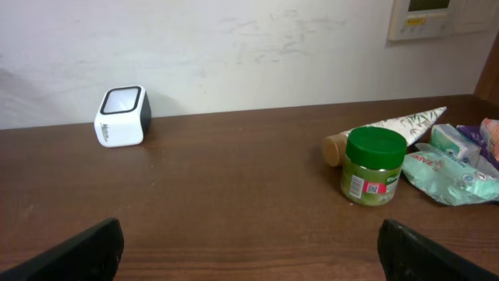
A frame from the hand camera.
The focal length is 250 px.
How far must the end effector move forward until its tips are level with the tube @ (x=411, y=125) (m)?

0.314 meters

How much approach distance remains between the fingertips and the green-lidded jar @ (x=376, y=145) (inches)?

7.7 inches

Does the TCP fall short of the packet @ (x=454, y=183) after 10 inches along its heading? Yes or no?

no

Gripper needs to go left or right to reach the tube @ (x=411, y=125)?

right

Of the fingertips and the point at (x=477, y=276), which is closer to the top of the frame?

the fingertips

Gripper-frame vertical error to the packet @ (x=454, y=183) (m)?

0.100 meters down

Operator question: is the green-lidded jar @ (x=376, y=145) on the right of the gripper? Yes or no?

yes

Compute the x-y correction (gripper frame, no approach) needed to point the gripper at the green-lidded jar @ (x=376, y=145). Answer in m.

0.150 meters right / 0.058 meters down

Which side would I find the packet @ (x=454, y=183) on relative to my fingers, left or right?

right

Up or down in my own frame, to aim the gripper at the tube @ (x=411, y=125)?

down

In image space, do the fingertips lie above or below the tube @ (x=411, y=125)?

below

